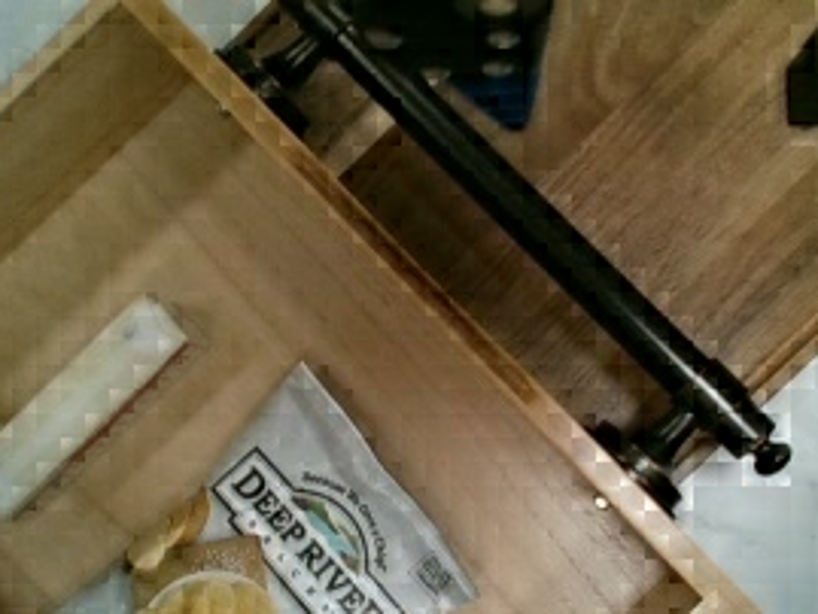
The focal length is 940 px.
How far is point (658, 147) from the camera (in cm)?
45.3
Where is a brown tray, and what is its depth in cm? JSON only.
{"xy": [758, 196], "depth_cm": 44.7}
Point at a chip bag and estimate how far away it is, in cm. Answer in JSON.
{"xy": [305, 560], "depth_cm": 40.0}
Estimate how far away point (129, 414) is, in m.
0.437
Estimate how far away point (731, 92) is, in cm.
45.3
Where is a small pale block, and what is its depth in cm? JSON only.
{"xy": [77, 402], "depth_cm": 41.6}
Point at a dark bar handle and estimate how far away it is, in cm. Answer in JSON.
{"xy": [548, 241], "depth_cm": 38.3}
